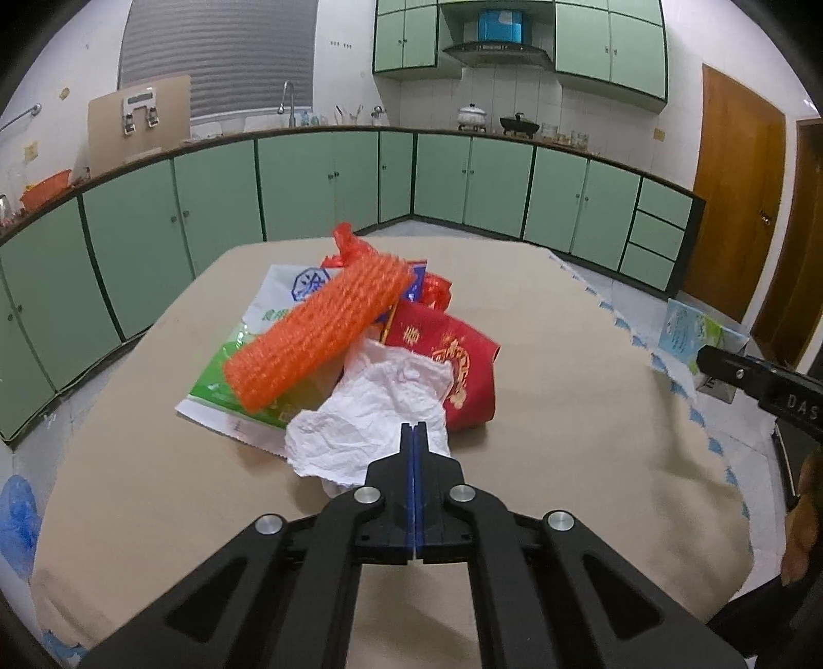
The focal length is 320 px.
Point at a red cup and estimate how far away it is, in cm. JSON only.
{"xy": [453, 360], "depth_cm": 19.1}
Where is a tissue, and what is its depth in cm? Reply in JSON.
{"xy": [371, 411], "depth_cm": 15.7}
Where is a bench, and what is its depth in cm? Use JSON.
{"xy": [566, 370], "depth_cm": 24.7}
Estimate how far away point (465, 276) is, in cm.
38.2
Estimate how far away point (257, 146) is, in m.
1.139
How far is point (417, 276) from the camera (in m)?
0.255
